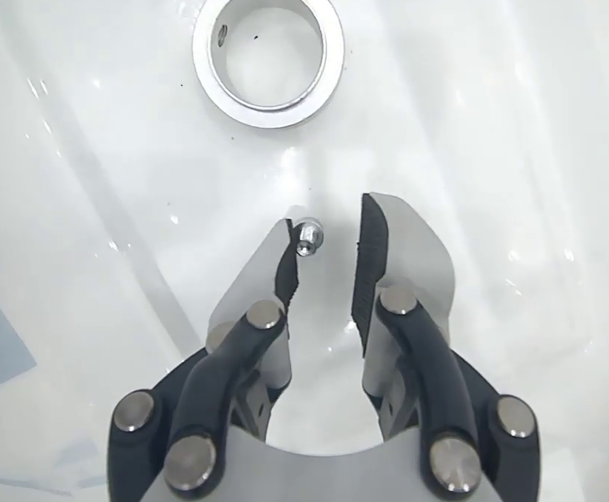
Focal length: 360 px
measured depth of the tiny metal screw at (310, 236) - 14.4 cm.
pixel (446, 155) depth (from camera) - 13.4 cm.
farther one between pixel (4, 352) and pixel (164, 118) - Pixel (4, 352).
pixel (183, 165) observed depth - 14.3 cm.
